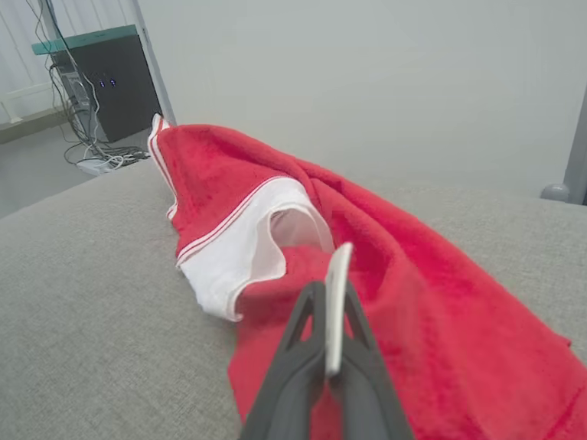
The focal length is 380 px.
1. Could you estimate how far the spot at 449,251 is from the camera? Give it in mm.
Roughly 196mm.
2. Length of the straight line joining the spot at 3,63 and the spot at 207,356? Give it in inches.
My estimate is 114in.
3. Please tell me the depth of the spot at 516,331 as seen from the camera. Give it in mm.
Its depth is about 155mm.
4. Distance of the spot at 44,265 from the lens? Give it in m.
Looks like 0.31m.
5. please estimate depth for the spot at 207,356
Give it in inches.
Depth: 8in.
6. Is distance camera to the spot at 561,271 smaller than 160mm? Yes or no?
No.
